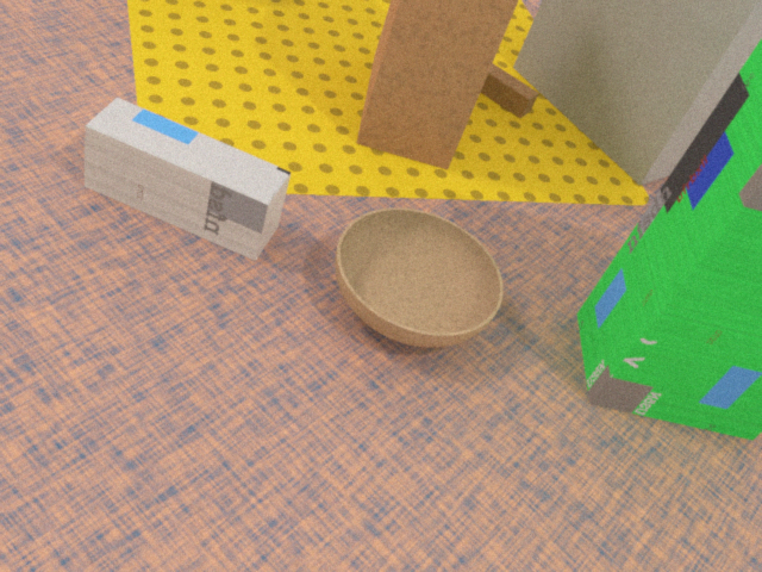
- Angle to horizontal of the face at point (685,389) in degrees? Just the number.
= 90
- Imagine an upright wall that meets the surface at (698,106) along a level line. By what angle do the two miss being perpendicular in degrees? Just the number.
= 90
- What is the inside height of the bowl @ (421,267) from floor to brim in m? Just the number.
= 0.023
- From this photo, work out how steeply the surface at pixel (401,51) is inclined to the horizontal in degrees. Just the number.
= 90
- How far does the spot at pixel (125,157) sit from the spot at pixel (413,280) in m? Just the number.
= 0.168
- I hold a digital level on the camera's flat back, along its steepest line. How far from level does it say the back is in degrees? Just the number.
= 46
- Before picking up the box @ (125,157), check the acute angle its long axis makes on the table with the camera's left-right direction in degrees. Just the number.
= 18
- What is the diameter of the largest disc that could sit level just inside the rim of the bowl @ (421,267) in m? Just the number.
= 0.089
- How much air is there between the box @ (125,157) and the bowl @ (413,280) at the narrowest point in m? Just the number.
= 0.038
